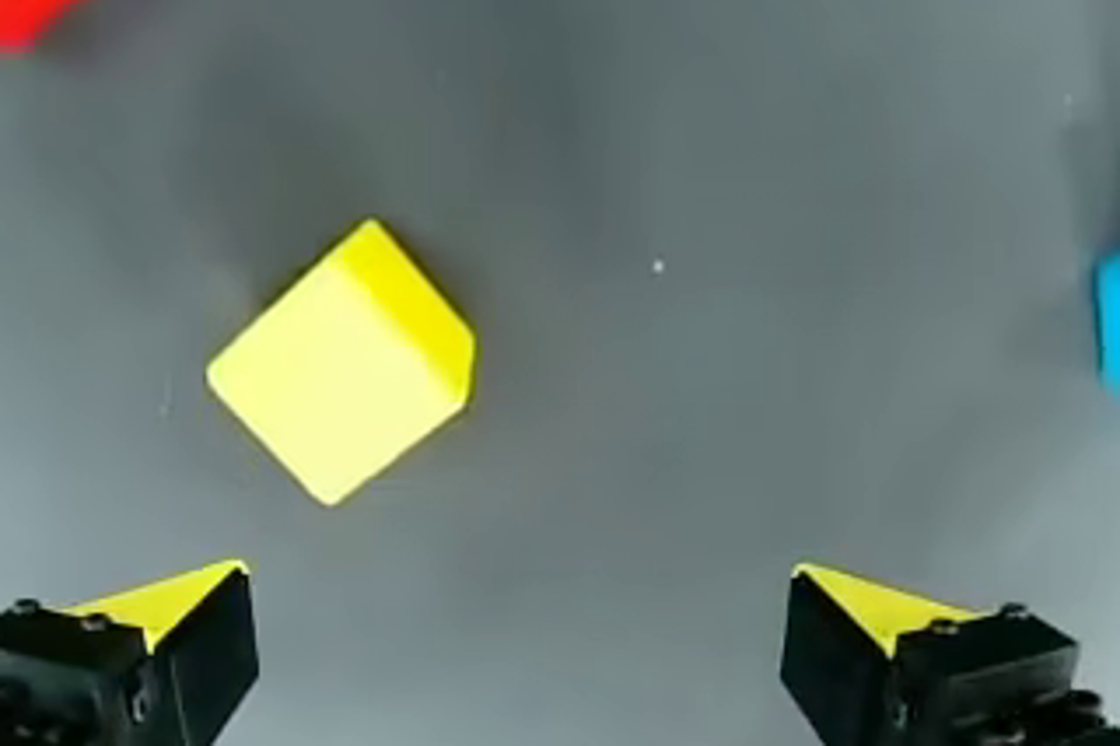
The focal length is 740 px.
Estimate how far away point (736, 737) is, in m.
0.172
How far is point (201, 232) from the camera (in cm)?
13.3
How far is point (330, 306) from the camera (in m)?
0.106
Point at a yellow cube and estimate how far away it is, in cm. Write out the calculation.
Position in the image: (355, 362)
Opposite edges: (284, 292), (416, 442)
Size in the image = √((416 - 284)² + (442 - 292)²) = 200 px
Real size ≈ 3.1 cm
Distance = focal length · real size / size in the image = 740 · 3.1 / 200 = 11.5 cm
